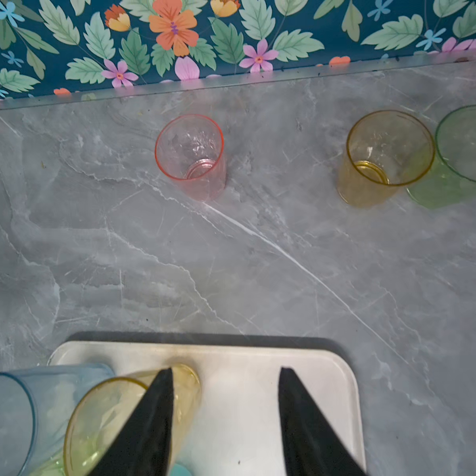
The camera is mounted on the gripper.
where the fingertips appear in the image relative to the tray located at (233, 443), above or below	Above.
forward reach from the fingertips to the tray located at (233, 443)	4.1 inches.
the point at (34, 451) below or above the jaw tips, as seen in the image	Below.
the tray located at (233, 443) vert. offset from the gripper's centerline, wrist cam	Down by 9.8 inches.
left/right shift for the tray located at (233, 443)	Right by 0.5 inches.
